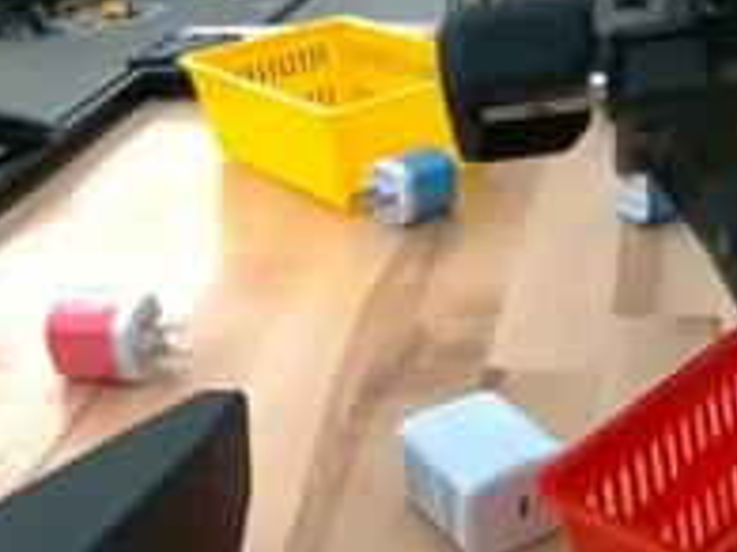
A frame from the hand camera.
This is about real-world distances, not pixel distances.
(1) What's the spatial distance between the spot at pixel (x=13, y=289) and the spot at pixel (x=640, y=198)? Round it.
Solution: 29 cm.
(2) What's the spatial distance between the spot at pixel (x=697, y=202) and the spot at pixel (x=35, y=35)? Round it.
Solution: 428 cm.
(3) What's the spatial distance between the spot at pixel (x=383, y=35) and the spot at pixel (x=376, y=478)? Round it.
Solution: 36 cm.
